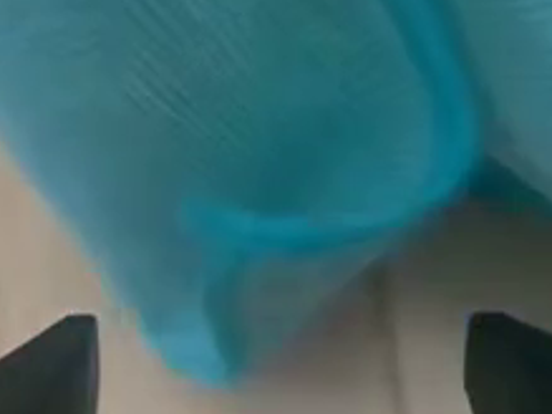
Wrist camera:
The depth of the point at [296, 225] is 5.1 inches.
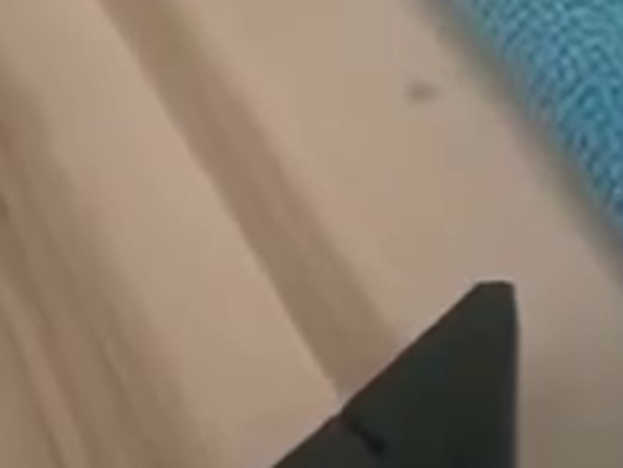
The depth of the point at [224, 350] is 5.0 inches.
